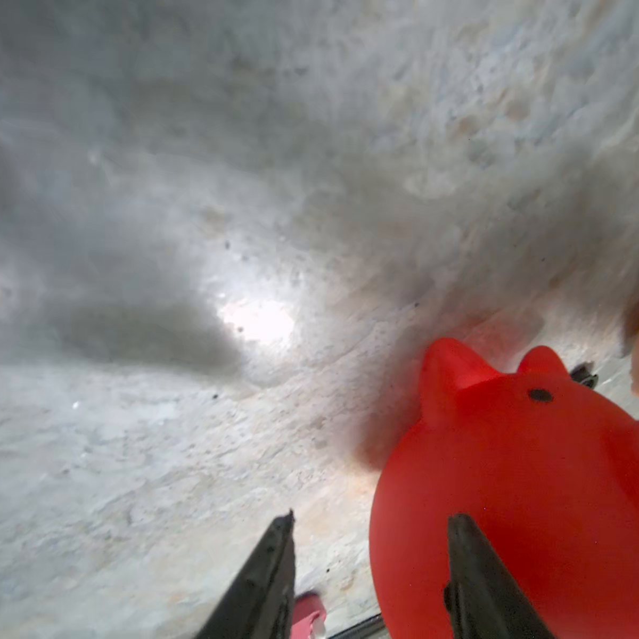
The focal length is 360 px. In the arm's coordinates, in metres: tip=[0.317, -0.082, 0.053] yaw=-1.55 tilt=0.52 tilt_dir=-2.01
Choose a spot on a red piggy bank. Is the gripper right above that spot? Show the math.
Red piggy bank: at (588, 493)
Where the gripper would land: (313, 404)
Error right in the picture ≈ 0.056 m
Error up in the picture ≈ 0.004 m
Picture right, in the arm's axes = (cos(yaw), sin(yaw)) = (cos(-1.55), sin(-1.55)) = (0.021, -1.000)
Picture up, in the arm's axes = (-sin(yaw), cos(yaw)) = (1.000, 0.021)
Move = error right * picture right + error up * picture up = 0.056 * (0.021, -1.000) + 0.004 * (1.000, 0.021) = (0.005, -0.056) m
Goal = tip + move = (0.317, -0.082) + (0.005, -0.056) = (0.322, -0.138) m
Distance to move = sqrt(0.005^2 + (-0.056)^2) = 0.056 m
Lined up (within 0.02 m)? 0.056 >= 0.02, so no
